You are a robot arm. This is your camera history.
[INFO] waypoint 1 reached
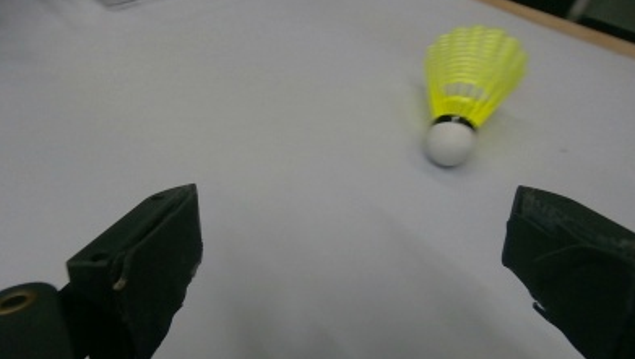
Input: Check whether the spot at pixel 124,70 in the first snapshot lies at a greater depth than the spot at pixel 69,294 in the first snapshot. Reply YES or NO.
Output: YES
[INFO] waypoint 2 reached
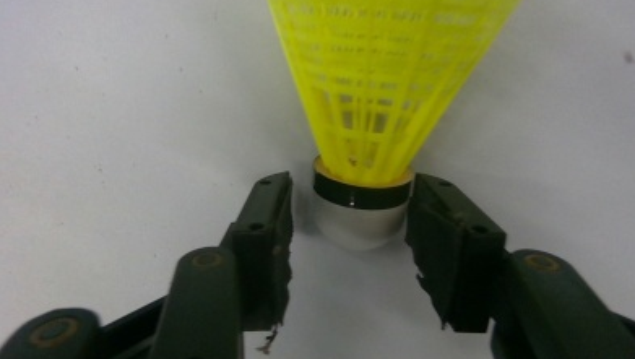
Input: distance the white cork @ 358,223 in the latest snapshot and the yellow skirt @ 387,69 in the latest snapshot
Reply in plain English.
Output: The distance from the white cork @ 358,223 in the latest snapshot to the yellow skirt @ 387,69 in the latest snapshot is 3.4 cm.
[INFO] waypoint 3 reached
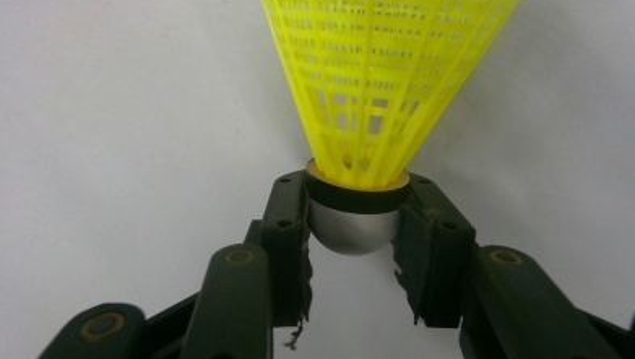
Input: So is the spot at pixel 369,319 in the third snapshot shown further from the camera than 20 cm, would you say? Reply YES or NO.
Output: NO
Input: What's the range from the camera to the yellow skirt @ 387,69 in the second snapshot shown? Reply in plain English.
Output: The range from the camera to the yellow skirt @ 387,69 in the second snapshot shown is 5.6 cm.
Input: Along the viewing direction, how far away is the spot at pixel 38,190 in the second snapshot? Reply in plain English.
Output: In camera coordinates, the spot at pixel 38,190 in the second snapshot has a depth of 11.6 cm.
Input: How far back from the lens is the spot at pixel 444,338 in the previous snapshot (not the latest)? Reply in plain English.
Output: The estimated depth of the spot at pixel 444,338 in the previous snapshot (not the latest) from the camera is 12.1 cm.
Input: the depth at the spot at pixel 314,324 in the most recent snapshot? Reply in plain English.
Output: Seen from the camera, the spot at pixel 314,324 in the most recent snapshot lies at a depth of 13.9 cm.
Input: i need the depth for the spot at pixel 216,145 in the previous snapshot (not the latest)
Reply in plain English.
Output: Relative to the camera, the spot at pixel 216,145 in the previous snapshot (not the latest) sits at a depth of 11.1 cm.
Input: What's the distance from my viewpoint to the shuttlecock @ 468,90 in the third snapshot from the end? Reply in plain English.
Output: The range from the camera to the shuttlecock @ 468,90 in the third snapshot from the end is 21.1 cm.
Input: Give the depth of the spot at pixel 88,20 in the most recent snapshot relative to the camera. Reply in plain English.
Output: Along the camera's viewing axis, the spot at pixel 88,20 in the most recent snapshot is 12.6 cm out.
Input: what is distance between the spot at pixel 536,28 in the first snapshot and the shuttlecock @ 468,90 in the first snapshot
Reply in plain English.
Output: The actual distance between the spot at pixel 536,28 in the first snapshot and the shuttlecock @ 468,90 in the first snapshot is close to 23.0 cm.
